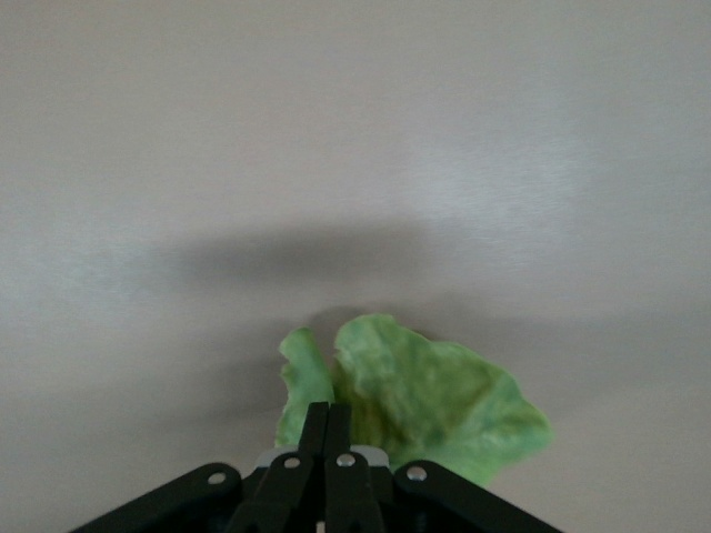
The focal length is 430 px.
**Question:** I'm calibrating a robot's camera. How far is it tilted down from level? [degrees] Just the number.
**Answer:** 82

